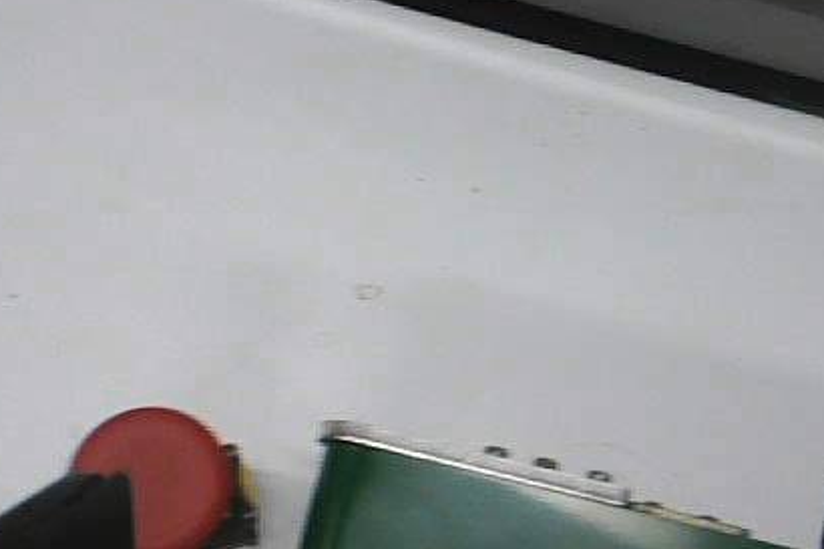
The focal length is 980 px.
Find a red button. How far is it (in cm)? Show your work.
Location: (173, 459)
Edges: (118, 415), (205, 540)
Span in pixels = √((205 - 118)² + (540 - 415)²) = 152 px
True span ≈ 3.8 cm
Distance from the camera = focal length × true span / span in pixels = 980 × 3.8 / 152 = 24.5 cm
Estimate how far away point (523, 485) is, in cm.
25.5
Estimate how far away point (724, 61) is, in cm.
38.9
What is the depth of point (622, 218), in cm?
36.4
